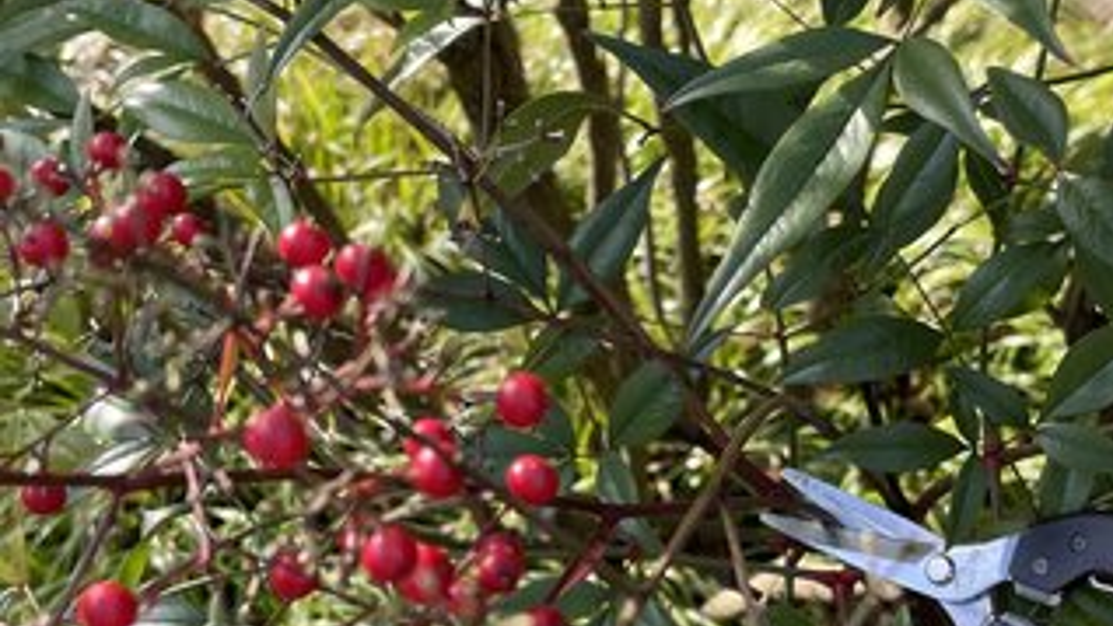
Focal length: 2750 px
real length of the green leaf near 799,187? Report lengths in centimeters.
approx. 5.7 centimeters
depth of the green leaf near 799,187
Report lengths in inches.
approx. 19.2 inches
